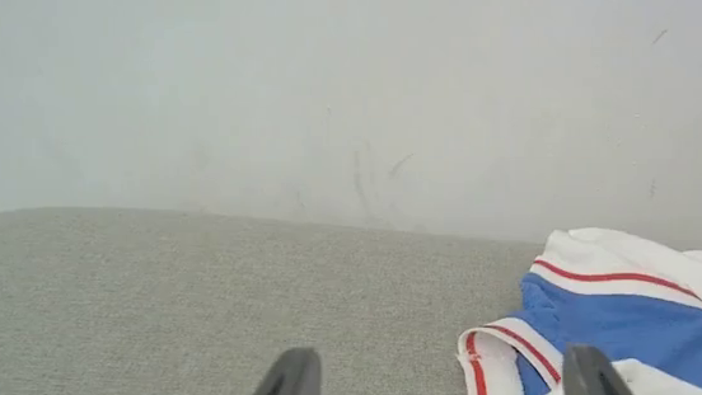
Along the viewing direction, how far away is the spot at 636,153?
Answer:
About 20.5 inches.
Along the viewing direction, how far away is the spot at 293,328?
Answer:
About 13.2 inches.
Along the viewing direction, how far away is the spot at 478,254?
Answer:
About 15.9 inches.
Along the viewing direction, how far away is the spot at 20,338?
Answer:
About 13.6 inches.
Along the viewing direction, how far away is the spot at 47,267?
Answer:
About 16.4 inches.
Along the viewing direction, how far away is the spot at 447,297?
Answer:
About 13.9 inches.
